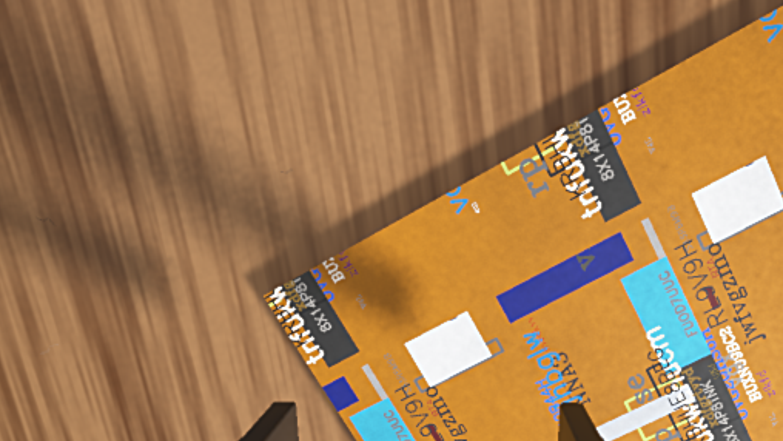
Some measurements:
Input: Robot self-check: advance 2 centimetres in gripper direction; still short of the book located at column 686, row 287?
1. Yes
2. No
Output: 1. Yes
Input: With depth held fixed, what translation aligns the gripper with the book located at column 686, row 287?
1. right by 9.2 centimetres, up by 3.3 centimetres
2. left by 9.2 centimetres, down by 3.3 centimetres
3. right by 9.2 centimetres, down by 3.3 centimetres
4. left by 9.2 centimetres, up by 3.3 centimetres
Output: 1. right by 9.2 centimetres, up by 3.3 centimetres
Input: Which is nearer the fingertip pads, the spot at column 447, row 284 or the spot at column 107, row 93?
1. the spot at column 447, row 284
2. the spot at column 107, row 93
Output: 1. the spot at column 447, row 284
